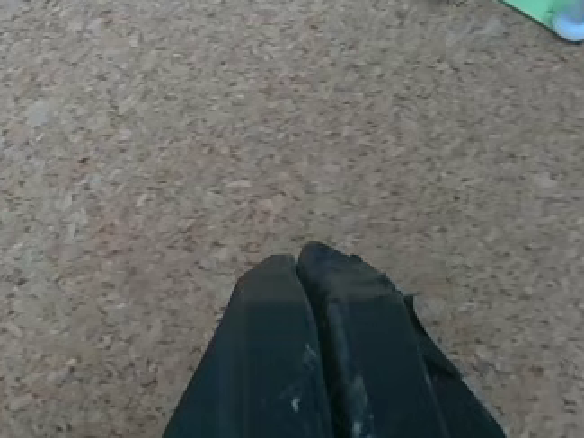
- checking depth order, the spot at pixel [338, 426] or the spot at pixel [340, 117] nearer the camera?
= spot at pixel [338, 426]
- need distance the spot at pixel [110, 336] to the spot at pixel [340, 117]
(in cm) Digits only.
= 5.4
- What's the camera depth reading for the spot at pixel [85, 157] in cm? Digits only.
= 12.0
